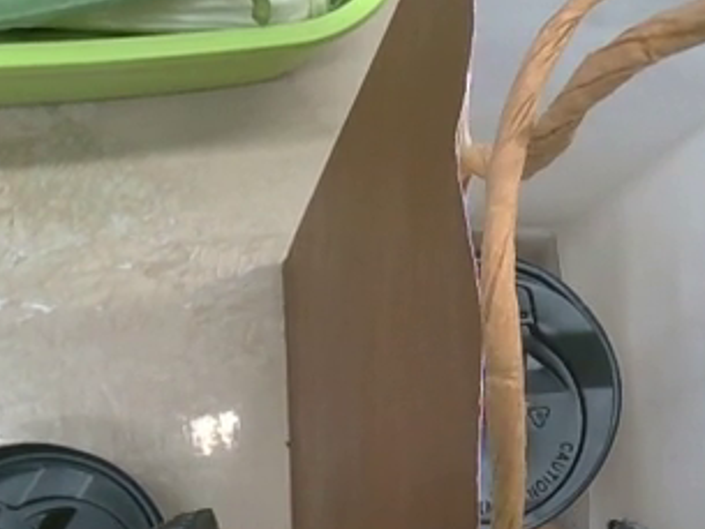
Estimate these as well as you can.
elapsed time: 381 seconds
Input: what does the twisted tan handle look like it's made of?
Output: twisted paper
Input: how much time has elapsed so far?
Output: 381 seconds have elapsed.
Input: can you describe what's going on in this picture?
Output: it's a close view looking down at a pale, shiny surface with a brown panel and twisted tan handles in the middle. black round lids show at the lower left and behind the handles on the right, and part of a bright green tray is at the top left.
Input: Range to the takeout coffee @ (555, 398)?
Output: 26.7 centimetres.
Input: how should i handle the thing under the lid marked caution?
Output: keep it upright, it may be hot
